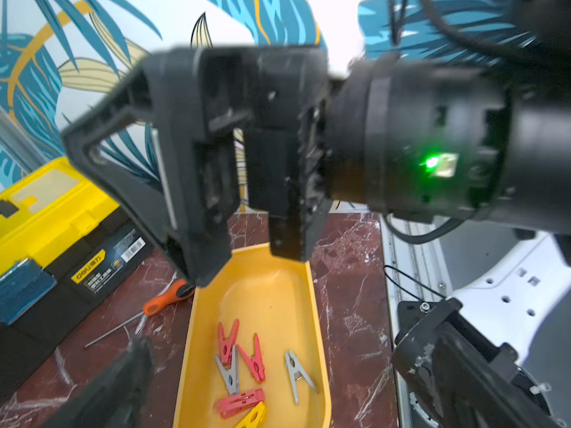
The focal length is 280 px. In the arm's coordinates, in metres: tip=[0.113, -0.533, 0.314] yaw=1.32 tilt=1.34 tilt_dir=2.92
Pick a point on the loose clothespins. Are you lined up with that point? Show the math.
Loose clothespins: pixel (253, 360)
Going straight down, the gripper lands: below the image
Gap right in the image: about -0.096 m
Gap up in the image: about 0.102 m
Image right, in the arm's axes = (cos(yaw), sin(yaw)) = (cos(1.32), sin(1.32)) = (0.248, 0.969)
Image up, in the arm's axes = (-sin(yaw), cos(yaw)) = (-0.969, 0.248)
Move = gap right * image right + gap up * image up = -0.096 * (0.248, 0.969) + 0.102 * (-0.969, 0.248) = (-0.123, -0.068) m
Goal = tip + move = (0.113, -0.533) + (-0.123, -0.068) = (-0.010, -0.601) m
Length of the move = sqrt((-0.123)^2 + (-0.068)^2) = 0.141 m
Lined up (within 0.02 m)? 0.141 >= 0.02, so no
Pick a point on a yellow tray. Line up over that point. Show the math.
Yellow tray: pixel (284, 292)
Going straight down, the gripper lands: below the image
Gap right in the image: about -0.058 m
Gap up in the image: about 0.194 m
Image right, in the arm's axes = (cos(yaw), sin(yaw)) = (cos(1.32), sin(1.32)) = (0.248, 0.969)
Image up, in the arm's axes = (-sin(yaw), cos(yaw)) = (-0.969, 0.248)
Move = gap right * image right + gap up * image up = -0.058 * (0.248, 0.969) + 0.194 * (-0.969, 0.248) = (-0.202, -0.008) m
Goal = tip + move = (0.113, -0.533) + (-0.202, -0.008) = (-0.089, -0.541) m
Length of the move = sqrt((-0.202)^2 + (-0.008)^2) = 0.202 m
Lined up before moving (within 0.02 m)? 0.202 >= 0.02, so no
